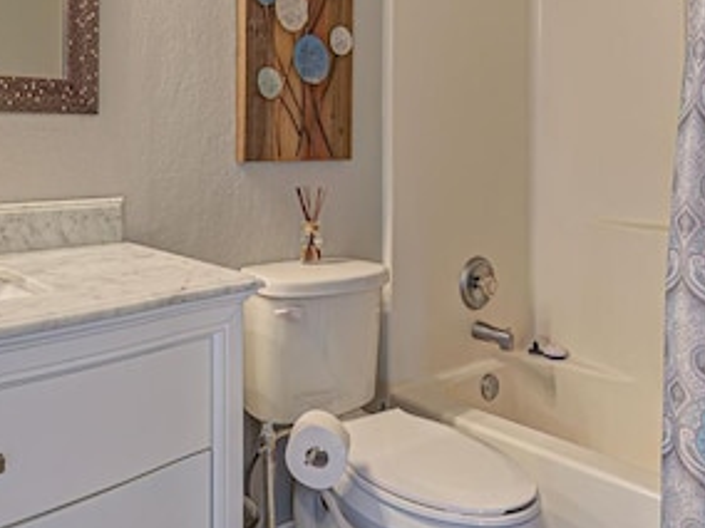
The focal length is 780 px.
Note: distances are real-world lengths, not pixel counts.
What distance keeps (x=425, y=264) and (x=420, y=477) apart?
3.15ft

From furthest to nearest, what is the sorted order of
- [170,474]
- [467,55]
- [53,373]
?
[467,55]
[170,474]
[53,373]

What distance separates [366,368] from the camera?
77.3 inches

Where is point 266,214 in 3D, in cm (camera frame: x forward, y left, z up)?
(208, 24, 13)

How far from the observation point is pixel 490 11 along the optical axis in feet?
8.74

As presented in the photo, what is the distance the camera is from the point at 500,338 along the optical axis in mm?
2592

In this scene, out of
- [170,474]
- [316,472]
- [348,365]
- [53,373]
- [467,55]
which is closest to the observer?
[53,373]

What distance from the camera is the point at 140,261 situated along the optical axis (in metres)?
1.51

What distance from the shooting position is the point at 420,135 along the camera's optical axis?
2.45 meters

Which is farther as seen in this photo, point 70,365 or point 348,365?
point 348,365

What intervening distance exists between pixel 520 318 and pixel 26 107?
1.90 meters

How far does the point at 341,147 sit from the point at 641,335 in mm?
1166

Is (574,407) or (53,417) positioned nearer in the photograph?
(53,417)

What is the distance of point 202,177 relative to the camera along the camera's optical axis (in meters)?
1.92

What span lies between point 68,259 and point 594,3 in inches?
78.6

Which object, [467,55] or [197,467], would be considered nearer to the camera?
[197,467]

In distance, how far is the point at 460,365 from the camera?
8.48 ft

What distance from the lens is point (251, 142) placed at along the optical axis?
1993 mm

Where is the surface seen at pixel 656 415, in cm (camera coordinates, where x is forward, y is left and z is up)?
(252, -91, -46)

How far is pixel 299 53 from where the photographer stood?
6.86ft

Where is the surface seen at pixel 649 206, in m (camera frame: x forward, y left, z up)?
(2.63, -0.93, 0.18)

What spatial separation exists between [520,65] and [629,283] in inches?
32.6

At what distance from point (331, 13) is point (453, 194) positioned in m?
0.73
